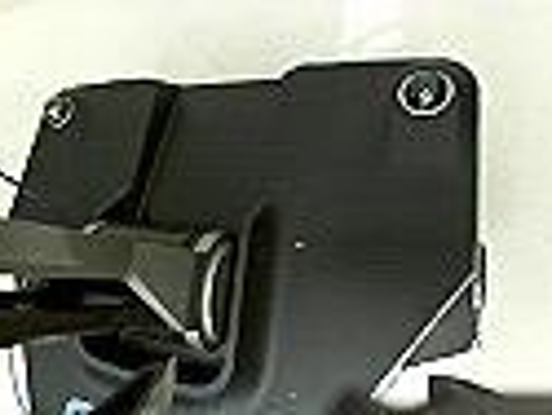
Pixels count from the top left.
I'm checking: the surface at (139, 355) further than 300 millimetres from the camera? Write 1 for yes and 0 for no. 1
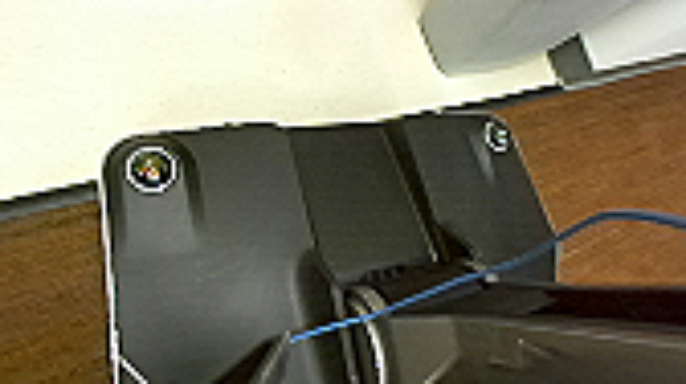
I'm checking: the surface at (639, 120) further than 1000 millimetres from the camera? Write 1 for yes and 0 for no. 1
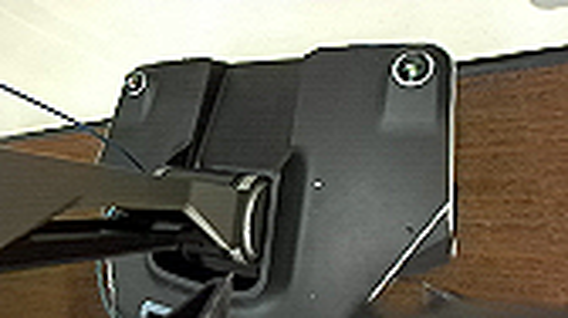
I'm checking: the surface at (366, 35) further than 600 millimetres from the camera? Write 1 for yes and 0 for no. 1
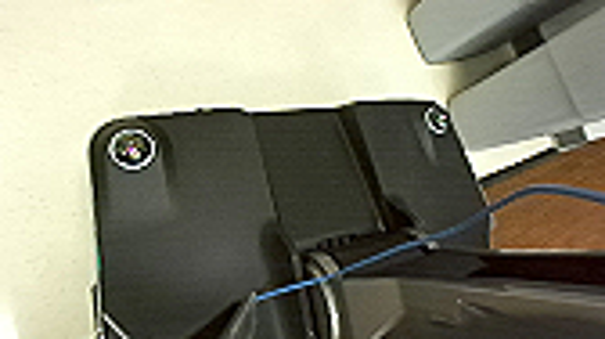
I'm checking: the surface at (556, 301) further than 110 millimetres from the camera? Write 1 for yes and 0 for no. 1
